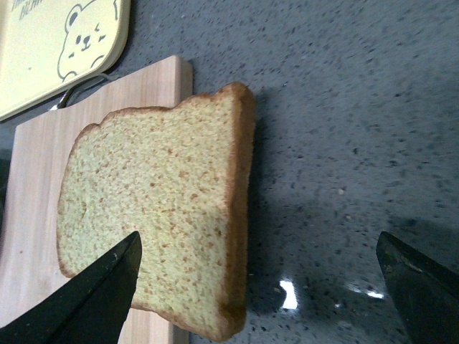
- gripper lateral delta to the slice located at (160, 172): 4.4 centimetres to the left.
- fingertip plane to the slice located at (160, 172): 5.4 centimetres.
